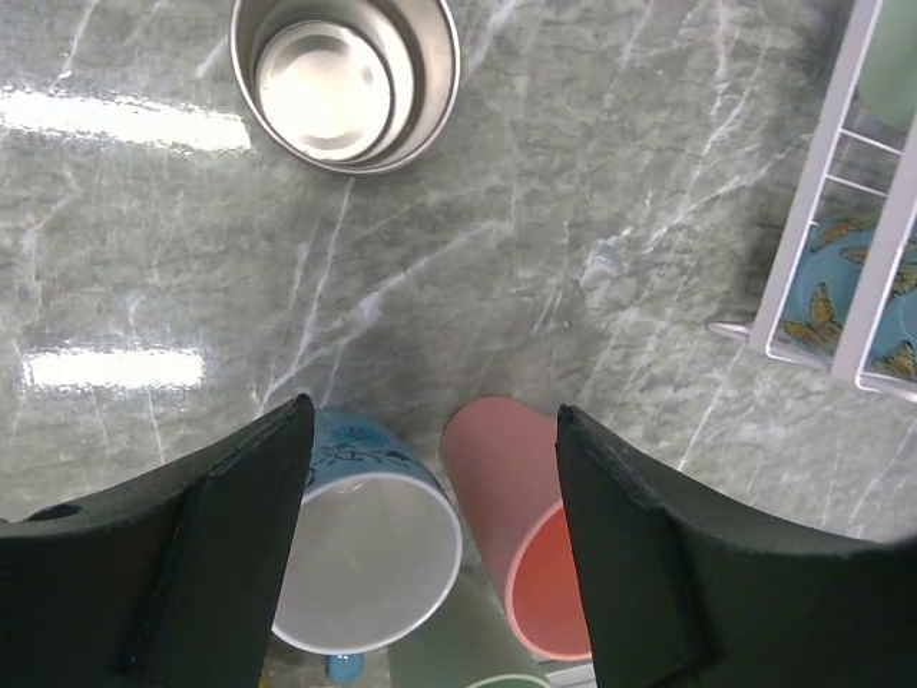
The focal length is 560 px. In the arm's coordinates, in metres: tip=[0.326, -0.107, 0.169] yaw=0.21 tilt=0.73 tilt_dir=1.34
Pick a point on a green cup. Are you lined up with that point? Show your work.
Green cup: at (466, 648)
Spot straight below the gripper: (340, 315)
Error right in the image ≈ 0.042 m
Error up in the image ≈ -0.154 m
Image right, in the arm's axes = (cos(yaw), sin(yaw)) = (cos(0.21), sin(0.21)) = (0.978, 0.208)
Image up, in the arm's axes = (-sin(yaw), cos(yaw)) = (-0.208, 0.978)
Move = error right × image right + error up × image up = 0.042 × (0.978, 0.208) + (-0.154) × (-0.208, 0.978) = (0.073, -0.142) m
Target = tip + move = (0.326, -0.107) + (0.073, -0.142) = (0.399, -0.249) m
Distance to move = √(0.073² + (-0.142)²) = 0.160 m
Lined up (within 0.02 m)? 0.160 ≥ 0.02, so no
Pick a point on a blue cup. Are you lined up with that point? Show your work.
Blue cup: at (833, 258)
Spot straight below the gripper: (340, 315)
Error right in the image ≈ 0.255 m
Error up in the image ≈ 0.031 m
Image right, in the arm's axes = (cos(yaw), sin(yaw)) = (cos(0.21), sin(0.21)) = (0.978, 0.208)
Image up, in the arm's axes = (-sin(yaw), cos(yaw)) = (-0.208, 0.978)
Move = error right × image right + error up × image up = 0.255 × (0.978, 0.208) + 0.031 × (-0.208, 0.978) = (0.243, 0.083) m
Target = tip + move = (0.326, -0.107) + (0.243, 0.083) = (0.569, -0.024) m
Distance to move = √(0.243² + 0.083²) = 0.257 m
Lined up (within 0.02 m)? 0.257 ≥ 0.02, so no
